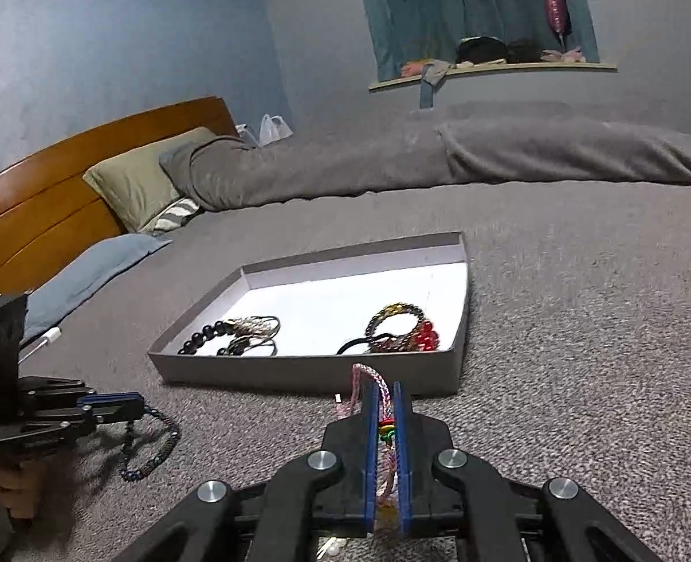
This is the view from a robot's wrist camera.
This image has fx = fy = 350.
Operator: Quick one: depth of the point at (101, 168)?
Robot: 115.3 cm
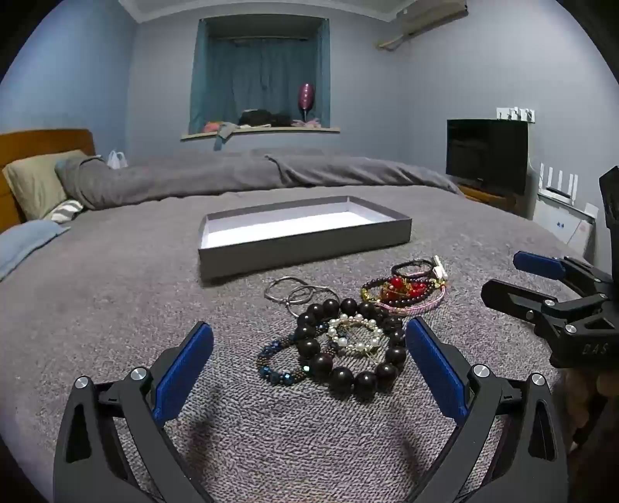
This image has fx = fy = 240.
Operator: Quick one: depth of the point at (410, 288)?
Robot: 20.6 cm
